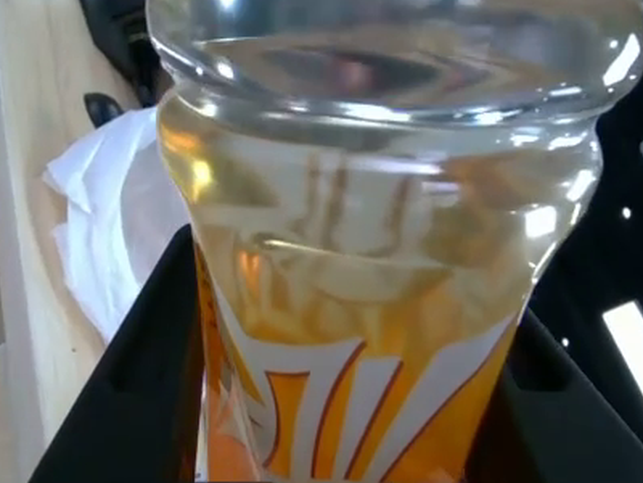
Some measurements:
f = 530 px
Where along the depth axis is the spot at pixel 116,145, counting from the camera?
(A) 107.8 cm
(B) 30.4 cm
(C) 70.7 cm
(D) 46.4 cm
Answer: (D)
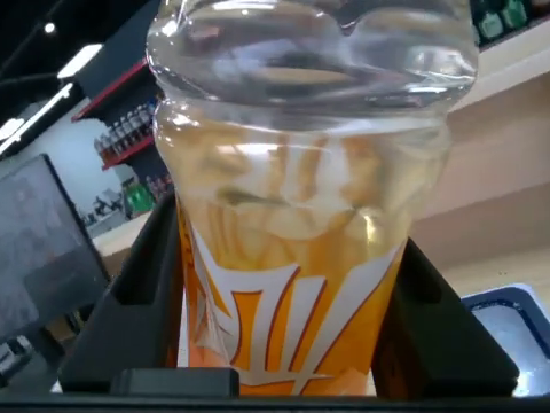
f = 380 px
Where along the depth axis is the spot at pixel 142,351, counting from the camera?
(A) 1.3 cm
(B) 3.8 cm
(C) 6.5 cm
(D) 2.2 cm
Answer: (C)
